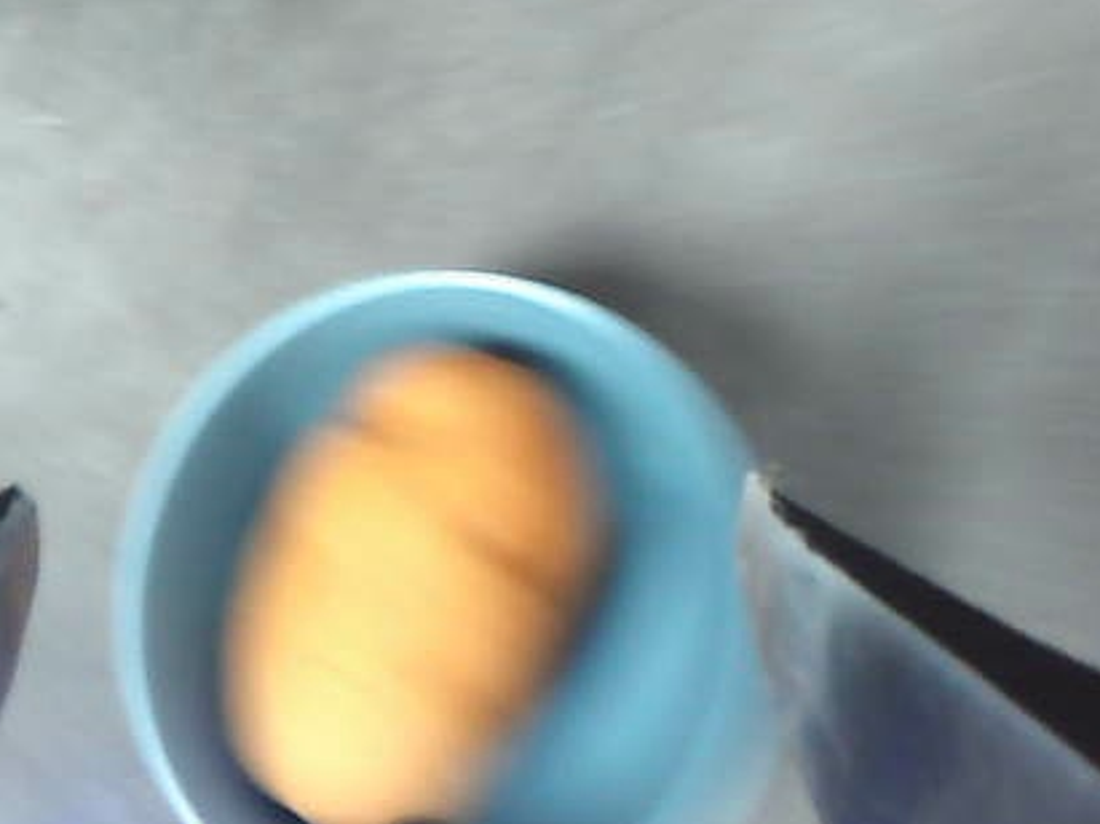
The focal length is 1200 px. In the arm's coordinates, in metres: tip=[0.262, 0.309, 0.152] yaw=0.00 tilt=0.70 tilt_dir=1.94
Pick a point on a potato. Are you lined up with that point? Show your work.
Potato: at (410, 581)
Going straight down, the gripper lands at: (541, 557)
Offset right in the picture ≈ -0.023 m
Offset up in the picture ≈ -0.005 m
Picture right, in the arm's axes = (cos(yaw), sin(yaw)) = (cos(0.00), sin(0.00)) = (1.000, 0.000)
Picture up, in the arm's axes = (-sin(yaw), cos(yaw)) = (0.000, 1.000)
Move = offset right * picture right + offset up * picture up = -0.023 * (1.000, 0.000) + (-0.005) * (0.000, 1.000) = (-0.023, -0.005) m
Goal = tip + move = (0.262, 0.309) + (-0.023, -0.005) = (0.239, 0.304) m
Distance to move = sqrt((-0.023)^2 + (-0.005)^2) = 0.024 m
Lined up (within 0.02 m)? 0.024 >= 0.02, so no
